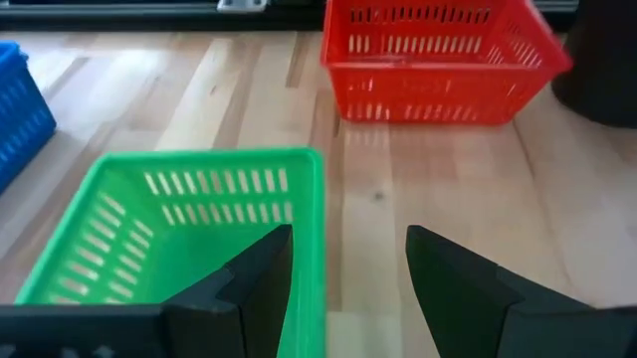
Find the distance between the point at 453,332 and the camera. 3.0 in
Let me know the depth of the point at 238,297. 2.4 in
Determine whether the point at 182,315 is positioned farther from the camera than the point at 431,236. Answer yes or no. no
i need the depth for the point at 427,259 3.5 in
